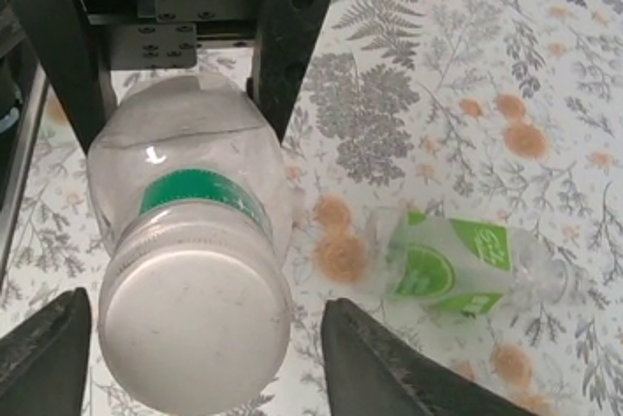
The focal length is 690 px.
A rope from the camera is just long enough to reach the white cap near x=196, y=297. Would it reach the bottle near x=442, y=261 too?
no
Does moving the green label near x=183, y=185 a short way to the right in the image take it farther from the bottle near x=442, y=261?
no
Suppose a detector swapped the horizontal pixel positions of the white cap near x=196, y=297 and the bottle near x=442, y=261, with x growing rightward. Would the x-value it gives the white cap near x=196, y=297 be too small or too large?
too large
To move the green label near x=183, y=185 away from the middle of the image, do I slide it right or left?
left
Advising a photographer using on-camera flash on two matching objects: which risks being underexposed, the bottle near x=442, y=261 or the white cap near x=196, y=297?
the bottle
